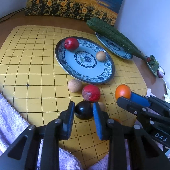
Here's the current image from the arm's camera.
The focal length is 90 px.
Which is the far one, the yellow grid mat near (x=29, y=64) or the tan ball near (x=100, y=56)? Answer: The farther one is the tan ball.
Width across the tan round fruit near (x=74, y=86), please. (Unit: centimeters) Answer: My estimate is 2.3 cm.
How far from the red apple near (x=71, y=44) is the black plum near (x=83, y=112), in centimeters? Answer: It's about 13.9 cm.
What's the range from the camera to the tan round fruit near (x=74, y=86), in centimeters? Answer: Approximately 13.5 cm.
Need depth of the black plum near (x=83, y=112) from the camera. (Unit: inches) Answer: 4.5 in.
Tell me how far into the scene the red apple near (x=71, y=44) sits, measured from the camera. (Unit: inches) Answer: Around 6.9 in.
